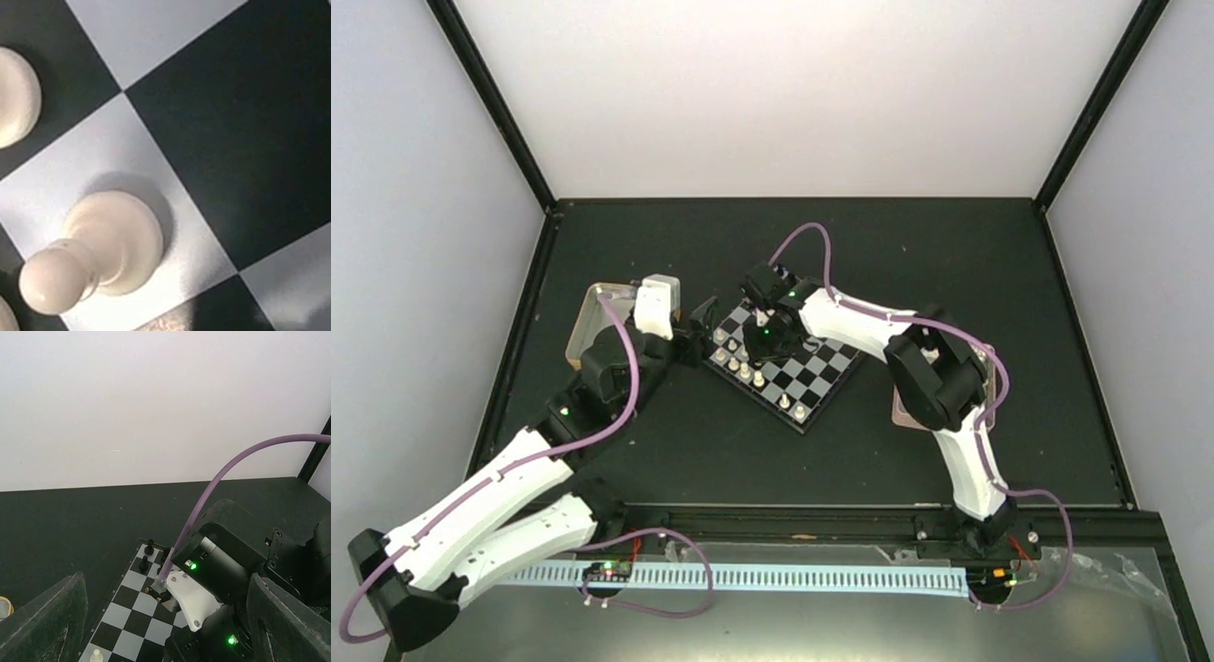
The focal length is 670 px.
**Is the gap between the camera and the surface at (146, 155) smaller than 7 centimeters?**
No.

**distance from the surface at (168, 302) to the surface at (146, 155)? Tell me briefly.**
That's roughly 2.3 centimeters.

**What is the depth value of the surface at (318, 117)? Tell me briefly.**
Approximately 8.9 centimeters.

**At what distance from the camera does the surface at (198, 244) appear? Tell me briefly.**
The depth is 10.0 centimeters.

